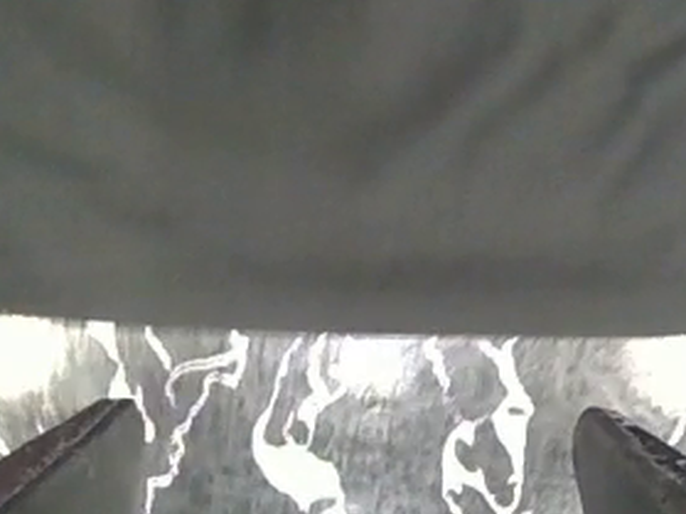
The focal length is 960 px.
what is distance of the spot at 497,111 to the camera It's 0.236 metres away.
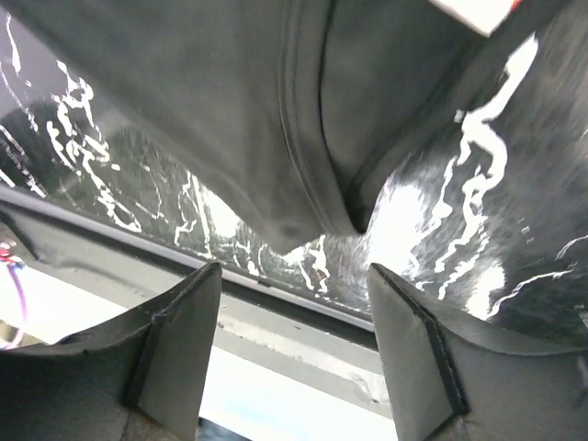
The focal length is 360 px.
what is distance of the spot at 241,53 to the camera It's 0.138 metres away.
